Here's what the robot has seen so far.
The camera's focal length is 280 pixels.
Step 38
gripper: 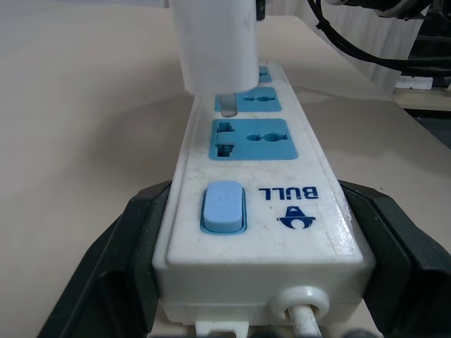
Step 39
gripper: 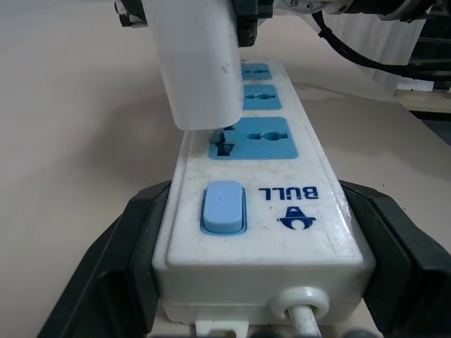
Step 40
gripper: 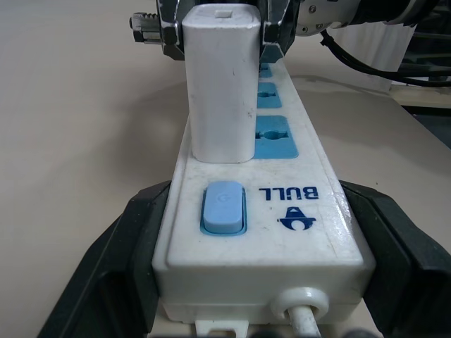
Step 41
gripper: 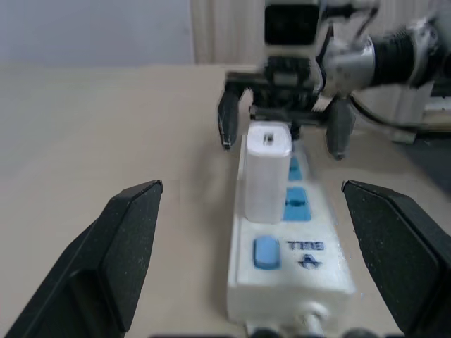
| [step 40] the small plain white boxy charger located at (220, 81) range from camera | 3.2 in |
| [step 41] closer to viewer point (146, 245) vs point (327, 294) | point (146, 245) |
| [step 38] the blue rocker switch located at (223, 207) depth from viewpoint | 3.0 in |
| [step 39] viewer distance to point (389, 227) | 2.6 in |
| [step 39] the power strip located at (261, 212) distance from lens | 3.2 in |
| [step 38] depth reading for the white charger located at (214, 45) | 2.9 in |
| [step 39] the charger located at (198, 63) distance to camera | 3.0 in |
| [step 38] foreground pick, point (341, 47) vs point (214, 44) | point (214, 44) |
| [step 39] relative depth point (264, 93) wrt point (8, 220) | 1.3 in |
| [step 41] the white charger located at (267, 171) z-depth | 5.8 in |
